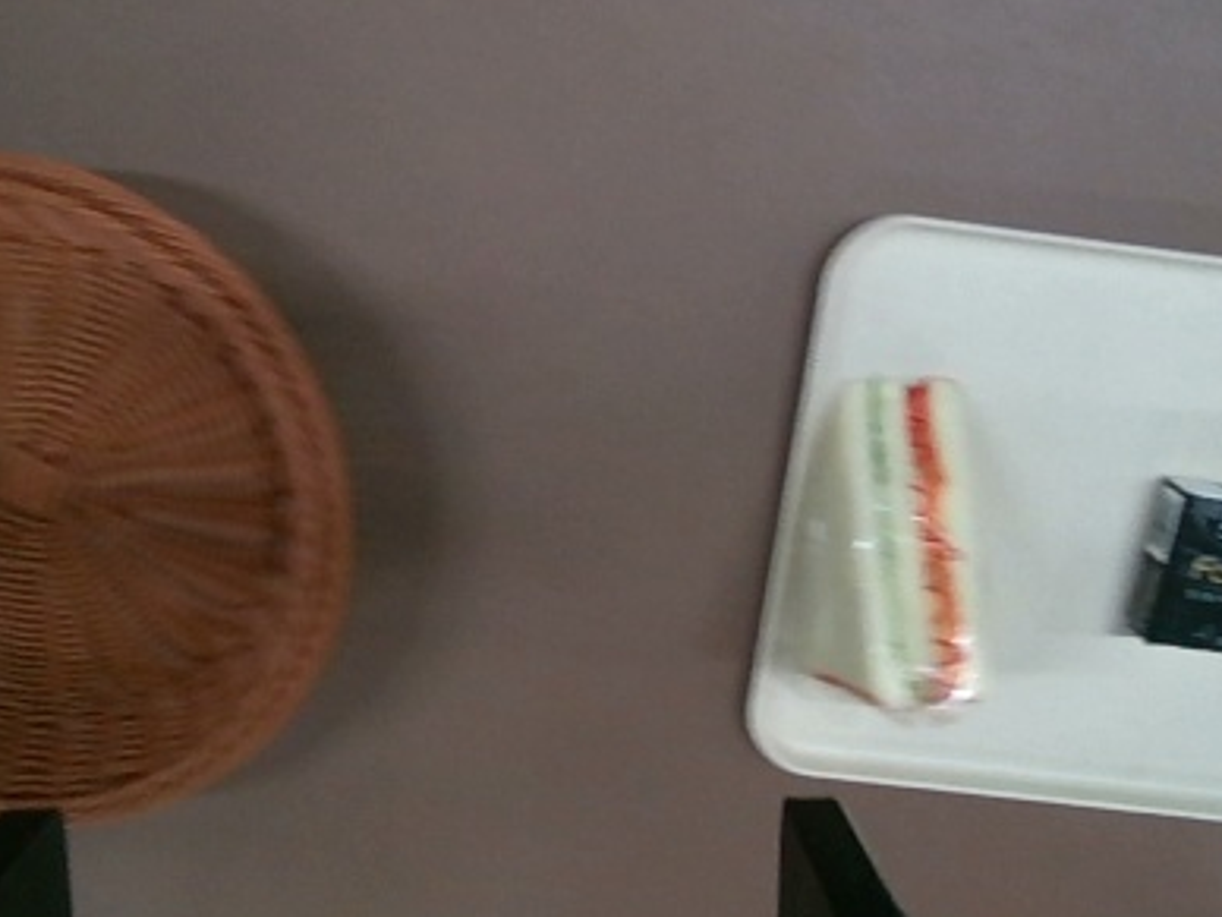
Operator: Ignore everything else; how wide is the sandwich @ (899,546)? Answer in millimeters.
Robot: The sandwich @ (899,546) has a width of 77 mm.
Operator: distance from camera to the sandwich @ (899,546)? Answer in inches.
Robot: The distance from the camera to the sandwich @ (899,546) is 21.9 in.
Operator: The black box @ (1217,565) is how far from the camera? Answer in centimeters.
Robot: From the lens, the black box @ (1217,565) is about 53.0 cm away.
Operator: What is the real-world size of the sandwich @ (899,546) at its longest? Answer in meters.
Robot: At its longest, the sandwich @ (899,546) measures roughly 0.157 m.
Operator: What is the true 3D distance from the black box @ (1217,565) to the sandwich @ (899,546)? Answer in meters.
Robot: The black box @ (1217,565) and the sandwich @ (899,546) sit about 0.135 m from each other.
